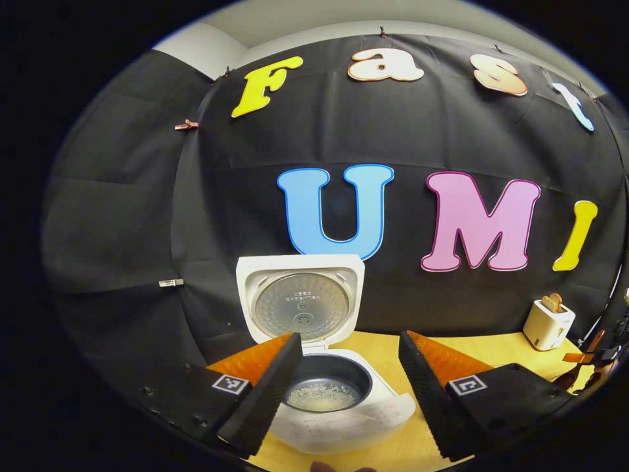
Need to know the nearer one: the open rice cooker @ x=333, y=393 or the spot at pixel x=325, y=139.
open rice cooker @ x=333, y=393

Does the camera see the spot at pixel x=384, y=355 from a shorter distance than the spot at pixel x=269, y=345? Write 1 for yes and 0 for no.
0

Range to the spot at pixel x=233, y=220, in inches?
28.8

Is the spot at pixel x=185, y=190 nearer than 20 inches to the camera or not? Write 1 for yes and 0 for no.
0

